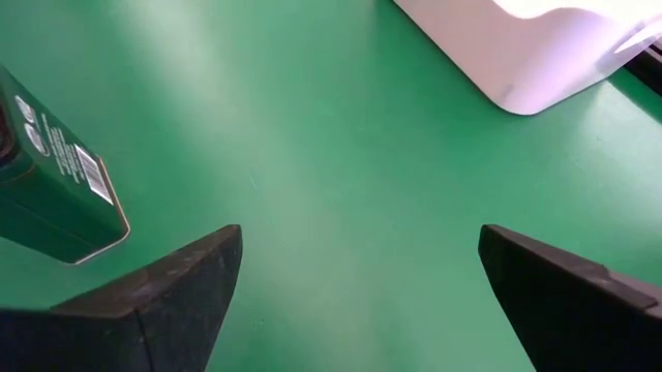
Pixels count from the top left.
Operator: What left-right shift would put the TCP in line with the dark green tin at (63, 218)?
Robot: The left/right displacement of the dark green tin relative to the tool tip is 11.6 centimeters left.
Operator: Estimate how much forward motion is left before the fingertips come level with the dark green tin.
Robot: The along-axis distance from the fingertips to the dark green tin works out to 2.4 centimeters.
